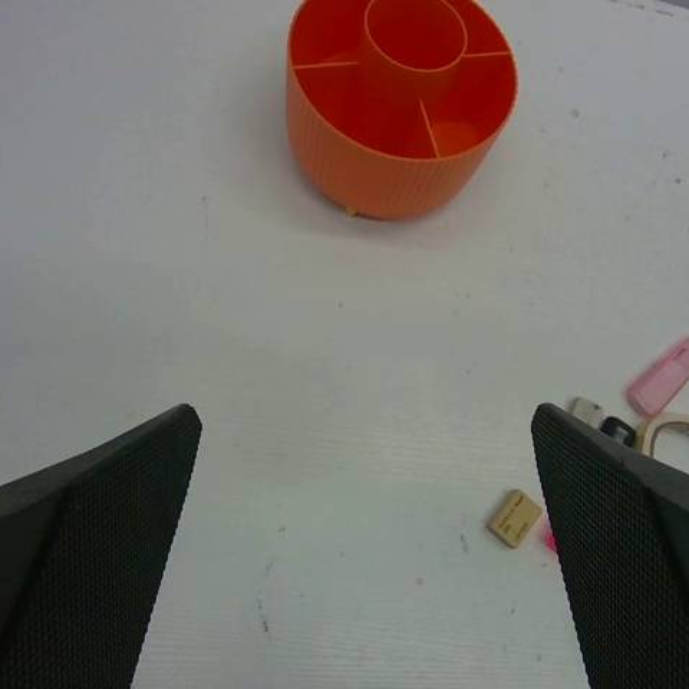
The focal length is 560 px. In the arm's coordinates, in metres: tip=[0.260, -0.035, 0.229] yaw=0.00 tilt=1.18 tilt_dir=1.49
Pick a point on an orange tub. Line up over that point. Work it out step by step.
Orange tub: at (404, 85)
Going straight down, the gripper lands at: (309, 499)
Gap right in the picture ≈ 0.038 m
Gap up in the picture ≈ 0.226 m
Picture right, in the arm's axes = (cos(yaw), sin(yaw)) = (cos(0.00), sin(0.00)) = (1.000, 0.000)
Picture up, in the arm's axes = (-sin(yaw), cos(yaw)) = (0.000, 1.000)
Move = gap right × picture right + gap up × picture up = 0.038 × (1.000, 0.000) + 0.226 × (0.000, 1.000) = (0.038, 0.226) m
Target = tip + move = (0.260, -0.035) + (0.038, 0.226) = (0.298, 0.191) m
Length of the move = √(0.038² + 0.226²) = 0.229 m
Already lined up (within 0.02 m)? 0.229 ≥ 0.02, so no
